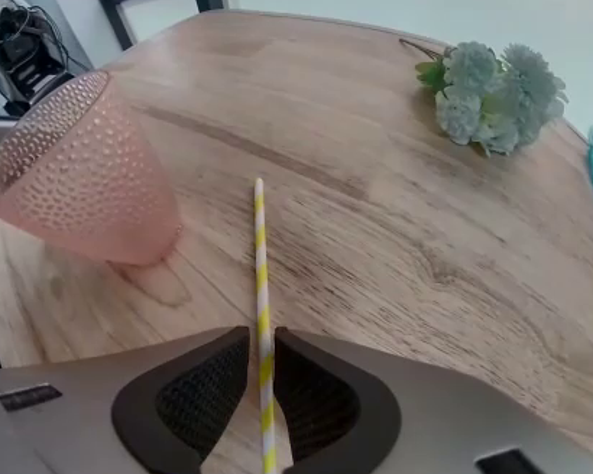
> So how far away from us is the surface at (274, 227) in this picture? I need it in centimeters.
13.6
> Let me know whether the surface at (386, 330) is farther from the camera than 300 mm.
No.
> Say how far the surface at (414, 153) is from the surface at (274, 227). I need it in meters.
0.129
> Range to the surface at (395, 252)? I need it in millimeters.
130
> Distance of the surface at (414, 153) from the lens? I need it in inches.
6.4
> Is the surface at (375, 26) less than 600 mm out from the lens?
Yes.
